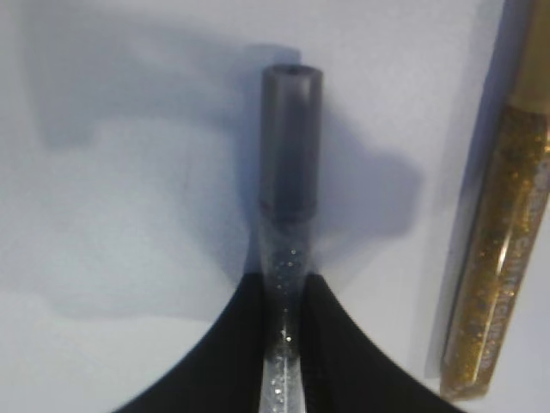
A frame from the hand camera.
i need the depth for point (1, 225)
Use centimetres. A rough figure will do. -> 10 centimetres
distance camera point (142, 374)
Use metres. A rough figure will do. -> 0.13 metres
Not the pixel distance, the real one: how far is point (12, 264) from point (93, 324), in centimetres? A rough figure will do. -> 3 centimetres
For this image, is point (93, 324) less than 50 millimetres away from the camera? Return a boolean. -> false
